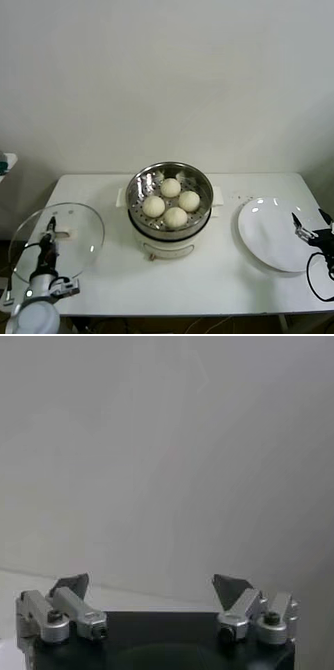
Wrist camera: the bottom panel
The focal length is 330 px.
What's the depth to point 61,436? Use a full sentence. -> Relative to the camera, point 61,436 sits at a depth of 563 mm.
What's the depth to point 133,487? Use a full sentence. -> Relative to the camera, point 133,487 sits at a depth of 583 mm.
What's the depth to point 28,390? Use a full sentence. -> Relative to the camera, point 28,390 sits at a depth of 547 mm.
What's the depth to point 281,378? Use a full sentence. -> Relative to the camera, point 281,378 sits at a depth of 551 mm.
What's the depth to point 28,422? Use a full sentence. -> Relative to the camera, point 28,422 sits at a depth of 557 mm.
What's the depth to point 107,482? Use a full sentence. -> Relative to the camera, point 107,482 sits at a depth of 580 mm.
